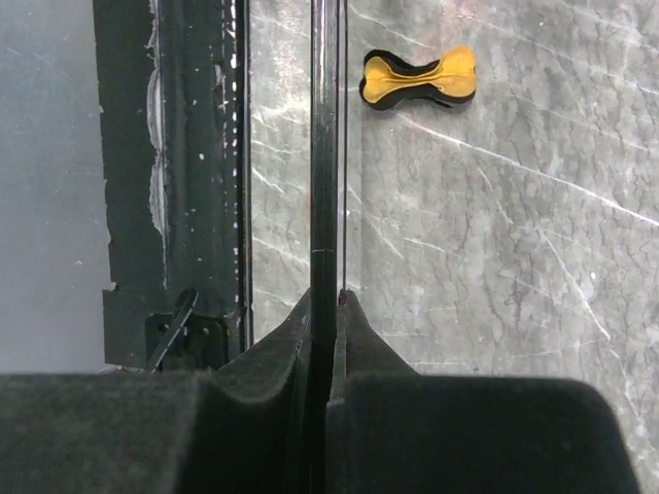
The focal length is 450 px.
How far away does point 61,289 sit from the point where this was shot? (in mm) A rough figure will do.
I'd estimate 396 millimetres.
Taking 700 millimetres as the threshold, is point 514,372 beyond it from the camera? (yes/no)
No
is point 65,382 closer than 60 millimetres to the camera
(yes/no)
Yes
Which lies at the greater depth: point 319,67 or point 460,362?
I'd go with point 460,362.
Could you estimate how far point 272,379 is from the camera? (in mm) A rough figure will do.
Somewhere near 77 millimetres.
